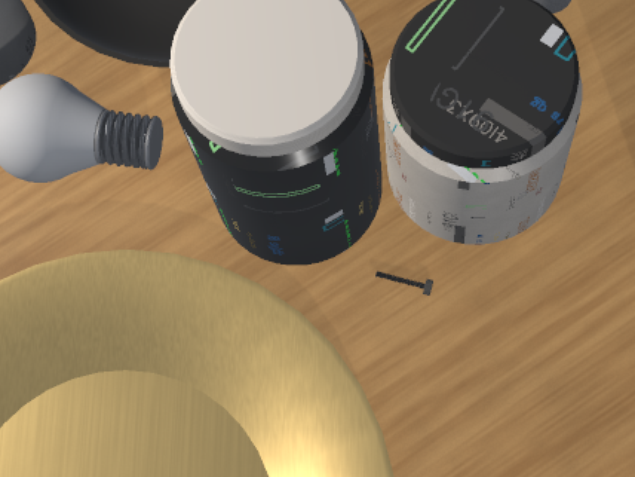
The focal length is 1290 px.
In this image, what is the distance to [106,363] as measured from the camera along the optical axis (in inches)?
23.11

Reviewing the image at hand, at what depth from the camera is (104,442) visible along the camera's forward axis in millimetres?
576

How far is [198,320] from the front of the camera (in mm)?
583

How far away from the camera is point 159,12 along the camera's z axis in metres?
0.645

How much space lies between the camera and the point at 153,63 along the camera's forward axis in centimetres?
59.8

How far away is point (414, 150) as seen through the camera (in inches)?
20.60

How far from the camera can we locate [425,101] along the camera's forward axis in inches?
20.09

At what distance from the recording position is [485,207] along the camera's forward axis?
545mm
